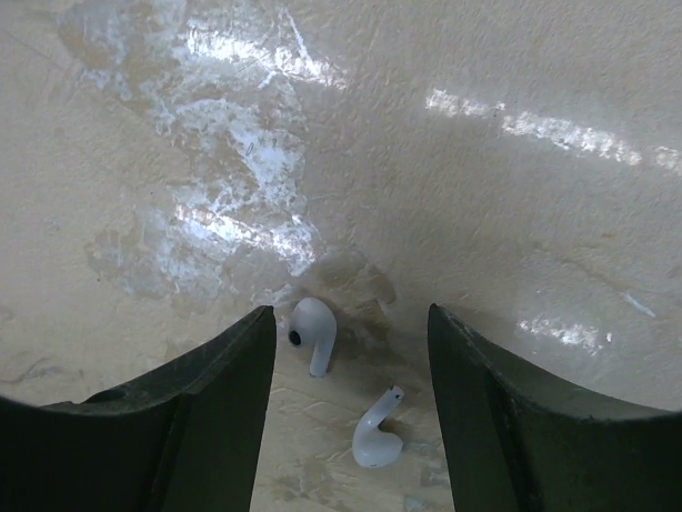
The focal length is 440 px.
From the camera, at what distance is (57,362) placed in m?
0.198

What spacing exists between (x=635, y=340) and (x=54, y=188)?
221 mm

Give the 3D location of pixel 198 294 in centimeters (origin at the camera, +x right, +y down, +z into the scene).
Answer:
(-5.6, 1.5, 17.3)

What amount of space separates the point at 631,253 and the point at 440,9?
95 millimetres

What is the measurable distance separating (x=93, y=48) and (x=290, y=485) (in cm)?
18.7

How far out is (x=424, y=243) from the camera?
0.147m

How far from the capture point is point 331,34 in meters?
0.139

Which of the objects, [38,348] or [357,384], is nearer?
[357,384]

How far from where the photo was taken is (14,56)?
0.168 meters

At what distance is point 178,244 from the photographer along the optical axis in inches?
6.68

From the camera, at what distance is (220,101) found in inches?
6.02

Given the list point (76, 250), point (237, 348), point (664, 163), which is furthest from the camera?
point (76, 250)

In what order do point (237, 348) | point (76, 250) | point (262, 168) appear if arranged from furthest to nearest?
point (76, 250)
point (262, 168)
point (237, 348)

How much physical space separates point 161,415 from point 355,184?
4.02 inches

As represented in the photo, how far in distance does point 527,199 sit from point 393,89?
5.5 cm

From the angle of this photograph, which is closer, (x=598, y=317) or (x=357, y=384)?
(x=598, y=317)

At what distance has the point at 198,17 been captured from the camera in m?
0.148

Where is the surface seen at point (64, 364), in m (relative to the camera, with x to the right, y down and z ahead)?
(-0.124, 0.049, 0.198)

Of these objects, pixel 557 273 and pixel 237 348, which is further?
pixel 557 273

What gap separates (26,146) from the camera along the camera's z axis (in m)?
0.176

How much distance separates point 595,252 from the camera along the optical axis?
134mm

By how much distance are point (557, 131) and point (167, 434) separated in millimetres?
129

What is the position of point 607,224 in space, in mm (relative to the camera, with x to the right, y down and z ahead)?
(82, -10, 132)
